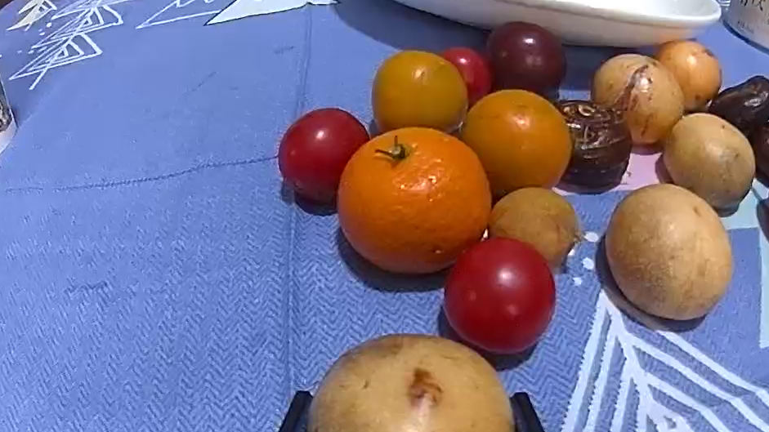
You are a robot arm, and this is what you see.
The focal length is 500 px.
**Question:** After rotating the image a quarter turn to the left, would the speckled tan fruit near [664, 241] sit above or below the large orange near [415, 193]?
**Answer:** above

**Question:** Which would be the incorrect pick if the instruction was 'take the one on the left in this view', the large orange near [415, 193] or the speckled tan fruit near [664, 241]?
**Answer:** the speckled tan fruit

